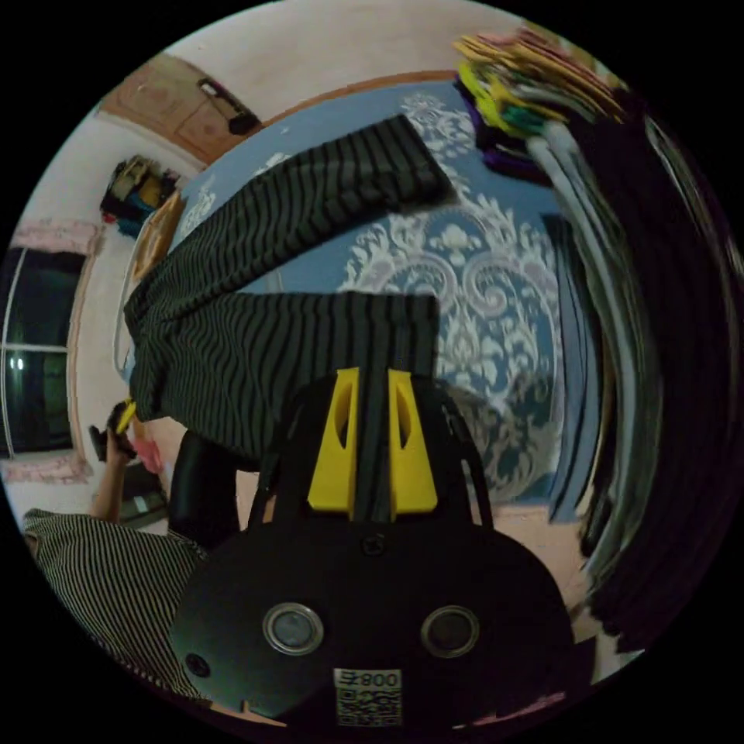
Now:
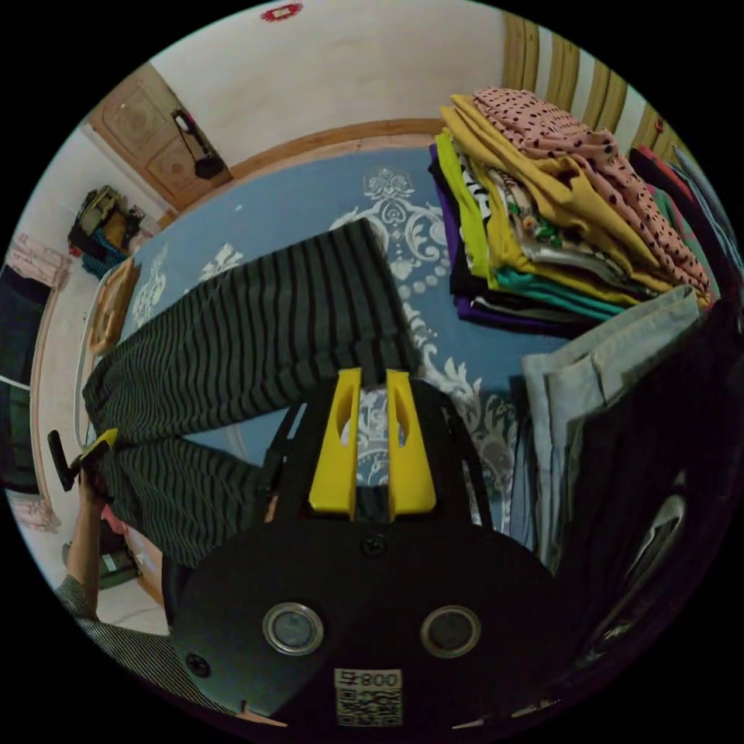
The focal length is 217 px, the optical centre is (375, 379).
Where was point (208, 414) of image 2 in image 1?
[251, 265]
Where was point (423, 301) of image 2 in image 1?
[456, 162]
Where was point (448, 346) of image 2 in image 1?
[479, 186]
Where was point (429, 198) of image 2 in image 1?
[457, 107]
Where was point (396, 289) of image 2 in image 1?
[431, 154]
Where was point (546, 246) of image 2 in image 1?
moved
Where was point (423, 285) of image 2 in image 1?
[455, 153]
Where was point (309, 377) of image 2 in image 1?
[354, 199]
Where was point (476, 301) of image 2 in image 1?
[497, 148]
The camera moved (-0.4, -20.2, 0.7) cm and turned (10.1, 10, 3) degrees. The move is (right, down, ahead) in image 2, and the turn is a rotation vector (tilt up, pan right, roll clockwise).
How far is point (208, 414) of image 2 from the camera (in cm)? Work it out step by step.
In image 1: (251, 265)
Lens distortion: too large to triangulate
Estimated depth: about 30.8 cm
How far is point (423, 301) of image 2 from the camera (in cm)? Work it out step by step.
In image 1: (456, 162)
Lens distortion: too large to triangulate
Estimated depth: about 30.4 cm
